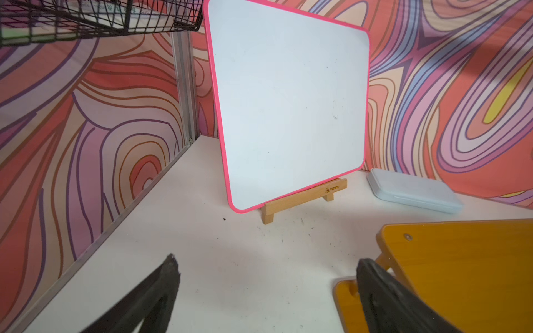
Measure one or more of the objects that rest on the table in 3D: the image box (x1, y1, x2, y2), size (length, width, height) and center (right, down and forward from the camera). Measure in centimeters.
- wooden stand: [261, 178, 347, 224], [19.3, 2.0, 6.0], [7.5, 6.7, 36.1] cm

